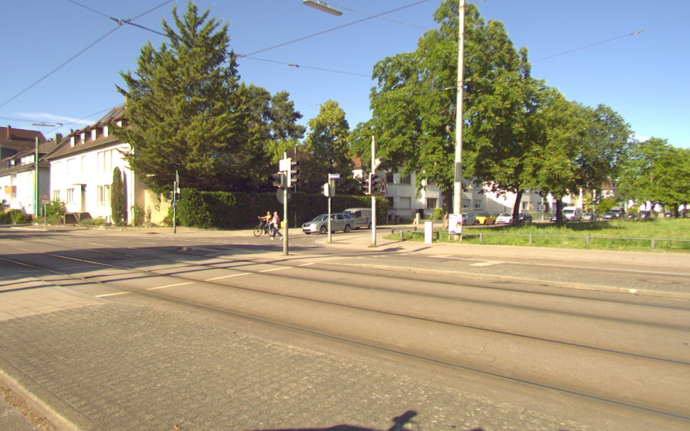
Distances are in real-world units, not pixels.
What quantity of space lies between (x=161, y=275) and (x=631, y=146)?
39089mm

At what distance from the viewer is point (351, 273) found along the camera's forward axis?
10.4m

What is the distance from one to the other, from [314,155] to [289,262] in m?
37.3

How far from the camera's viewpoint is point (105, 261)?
12.7m

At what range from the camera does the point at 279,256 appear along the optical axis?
1408 cm

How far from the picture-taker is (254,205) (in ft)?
117

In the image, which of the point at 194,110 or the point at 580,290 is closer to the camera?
the point at 580,290

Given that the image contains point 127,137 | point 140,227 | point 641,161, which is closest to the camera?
point 127,137

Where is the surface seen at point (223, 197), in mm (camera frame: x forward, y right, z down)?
(33252, -9163, -1276)

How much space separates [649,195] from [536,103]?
4860 centimetres

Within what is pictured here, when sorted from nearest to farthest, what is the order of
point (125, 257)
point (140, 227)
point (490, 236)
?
point (125, 257) < point (490, 236) < point (140, 227)

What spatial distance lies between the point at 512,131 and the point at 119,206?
30251 millimetres

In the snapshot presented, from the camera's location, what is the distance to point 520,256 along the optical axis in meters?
15.9

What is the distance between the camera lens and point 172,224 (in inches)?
1273

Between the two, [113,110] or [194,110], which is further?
[113,110]

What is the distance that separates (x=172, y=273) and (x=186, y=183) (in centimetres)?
3134

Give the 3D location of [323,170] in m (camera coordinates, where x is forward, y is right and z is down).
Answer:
(45.77, -2.29, -4.41)

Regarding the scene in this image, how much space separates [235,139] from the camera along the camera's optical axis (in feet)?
114

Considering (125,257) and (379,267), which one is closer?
(379,267)

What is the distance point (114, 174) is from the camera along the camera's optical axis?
36.3 meters

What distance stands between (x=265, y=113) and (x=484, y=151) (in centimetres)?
4375

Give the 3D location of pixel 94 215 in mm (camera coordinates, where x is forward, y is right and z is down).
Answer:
(41269, -24073, -24)

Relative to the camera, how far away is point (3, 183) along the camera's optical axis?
63.8 m
